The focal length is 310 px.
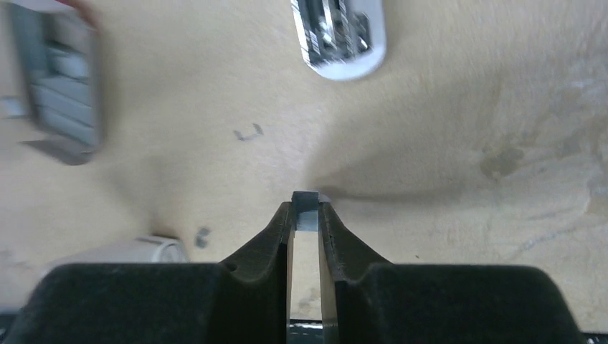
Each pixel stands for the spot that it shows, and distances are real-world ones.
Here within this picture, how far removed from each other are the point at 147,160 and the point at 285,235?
0.127 metres

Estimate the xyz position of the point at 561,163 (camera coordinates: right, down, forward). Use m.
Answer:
(0.098, -0.006, 0.120)

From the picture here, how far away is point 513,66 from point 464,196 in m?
0.057

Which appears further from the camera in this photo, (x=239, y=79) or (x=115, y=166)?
(x=115, y=166)

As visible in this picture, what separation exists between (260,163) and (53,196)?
0.609 feet

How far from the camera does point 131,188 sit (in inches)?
7.98

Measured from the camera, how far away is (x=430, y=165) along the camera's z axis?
136 millimetres

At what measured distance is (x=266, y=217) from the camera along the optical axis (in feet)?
0.592

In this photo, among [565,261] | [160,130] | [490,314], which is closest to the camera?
[490,314]

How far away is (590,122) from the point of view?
111mm

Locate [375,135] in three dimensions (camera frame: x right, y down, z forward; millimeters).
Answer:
(29, -18, 137)

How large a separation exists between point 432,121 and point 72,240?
0.292 meters

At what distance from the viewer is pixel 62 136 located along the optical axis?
0.186 m

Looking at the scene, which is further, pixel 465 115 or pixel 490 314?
pixel 465 115

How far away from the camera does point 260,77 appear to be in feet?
0.455

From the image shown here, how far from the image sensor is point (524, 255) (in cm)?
14.5

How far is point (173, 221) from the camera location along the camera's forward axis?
20.7 cm

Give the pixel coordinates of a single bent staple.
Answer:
(249, 132)
